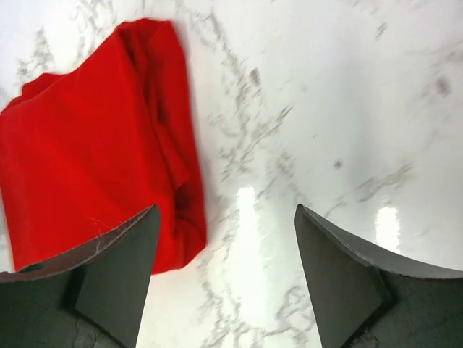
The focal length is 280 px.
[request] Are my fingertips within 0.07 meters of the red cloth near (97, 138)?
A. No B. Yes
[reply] A.
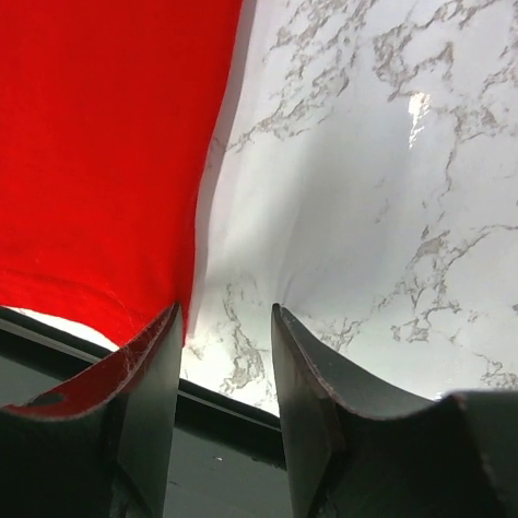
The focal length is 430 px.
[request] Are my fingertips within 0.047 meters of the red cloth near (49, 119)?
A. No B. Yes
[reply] A.
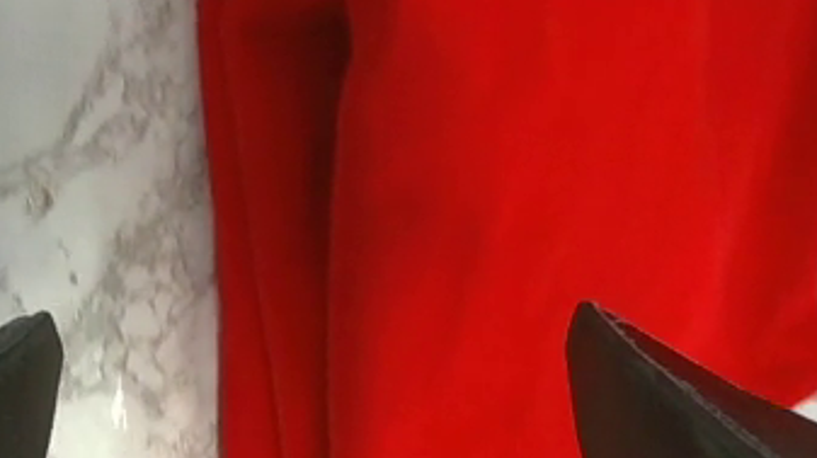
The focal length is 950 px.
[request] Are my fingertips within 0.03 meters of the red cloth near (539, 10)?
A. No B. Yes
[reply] A.
